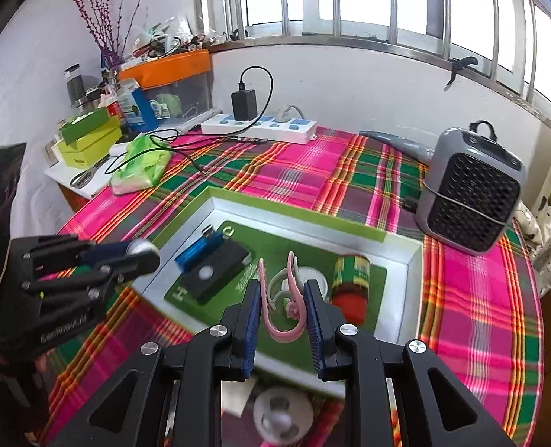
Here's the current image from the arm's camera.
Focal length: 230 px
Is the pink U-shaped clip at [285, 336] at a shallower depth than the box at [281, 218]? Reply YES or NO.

YES

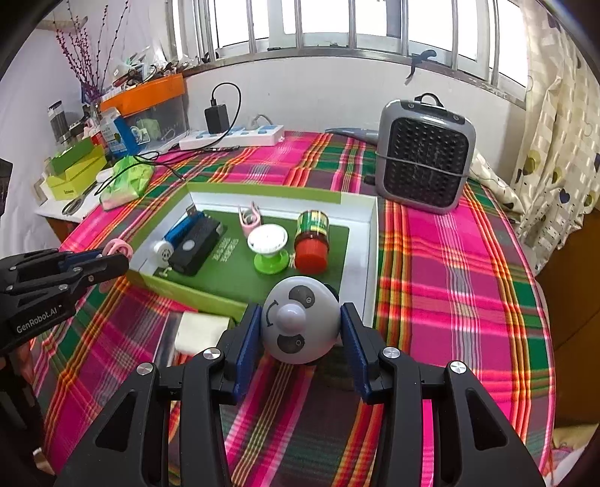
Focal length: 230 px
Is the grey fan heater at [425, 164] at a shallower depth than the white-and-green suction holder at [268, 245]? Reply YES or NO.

NO

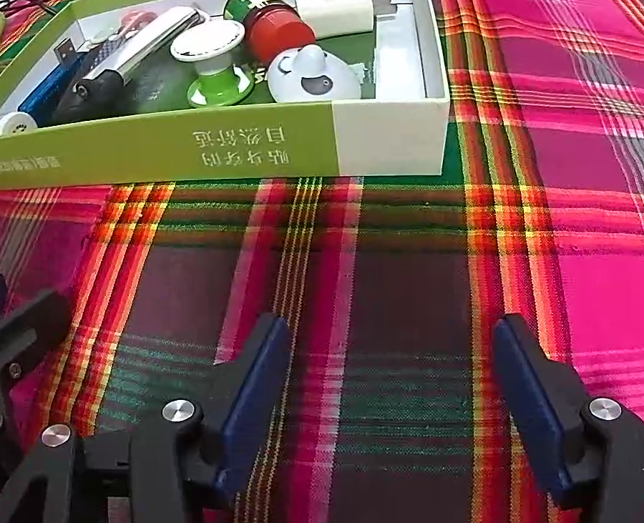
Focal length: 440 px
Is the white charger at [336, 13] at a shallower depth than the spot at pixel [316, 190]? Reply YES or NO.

NO

